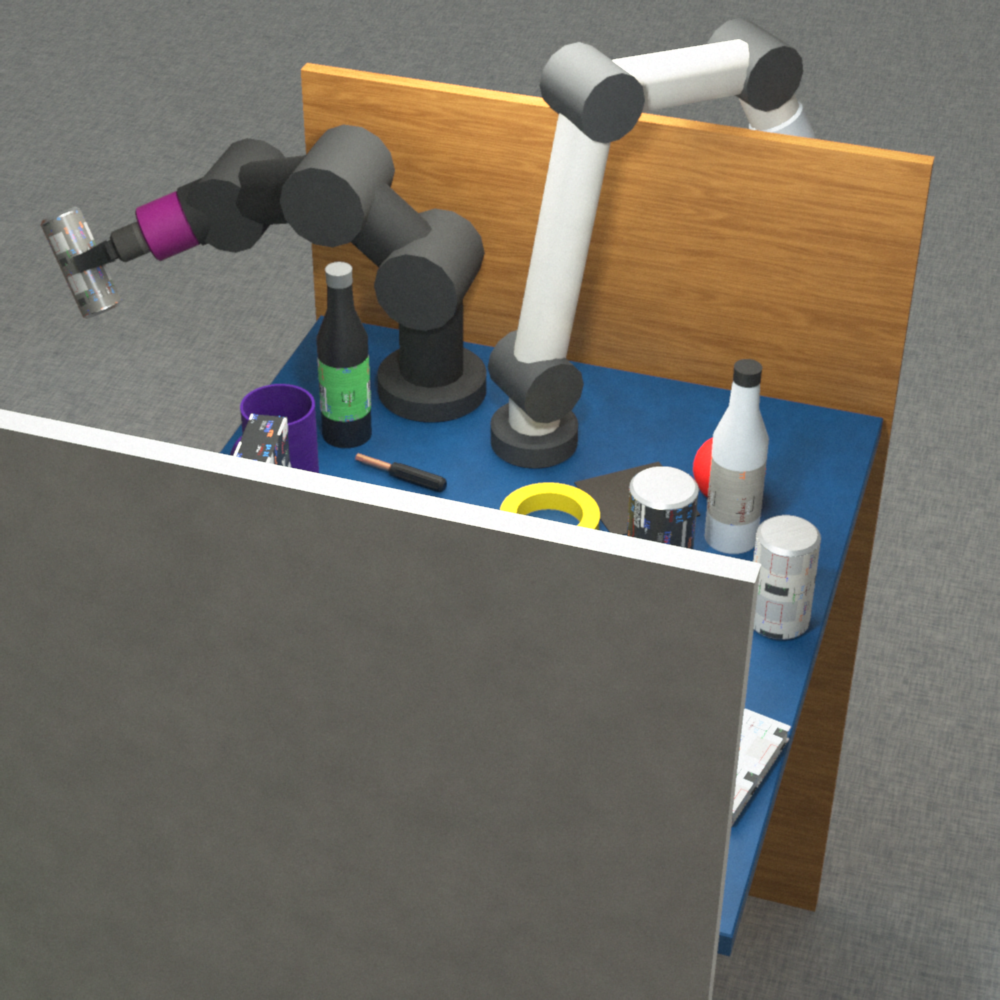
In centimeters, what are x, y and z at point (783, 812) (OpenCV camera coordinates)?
(41.4, 45.7, 286.9)

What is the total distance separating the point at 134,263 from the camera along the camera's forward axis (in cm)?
446.3

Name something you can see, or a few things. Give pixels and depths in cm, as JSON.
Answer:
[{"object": "screwdriver", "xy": [408, 473], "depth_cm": 228.4}]

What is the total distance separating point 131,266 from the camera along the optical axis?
175.29 inches

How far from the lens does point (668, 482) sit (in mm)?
2117

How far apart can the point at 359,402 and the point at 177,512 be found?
36.14 inches

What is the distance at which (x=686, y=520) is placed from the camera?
2.11 meters

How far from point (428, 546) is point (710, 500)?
871 mm

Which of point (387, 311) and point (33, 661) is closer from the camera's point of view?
point (33, 661)

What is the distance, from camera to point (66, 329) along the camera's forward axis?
4.24 m

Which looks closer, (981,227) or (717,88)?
(717,88)

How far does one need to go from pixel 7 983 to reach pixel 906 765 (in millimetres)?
1778

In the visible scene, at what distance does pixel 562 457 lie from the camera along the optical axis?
7.606ft

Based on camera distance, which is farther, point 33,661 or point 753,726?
point 753,726

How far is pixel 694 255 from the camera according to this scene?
93.07 inches

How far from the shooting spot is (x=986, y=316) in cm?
430.5

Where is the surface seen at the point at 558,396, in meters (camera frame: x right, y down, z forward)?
(0.068, -0.120, 2.272)

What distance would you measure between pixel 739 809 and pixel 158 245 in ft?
3.47
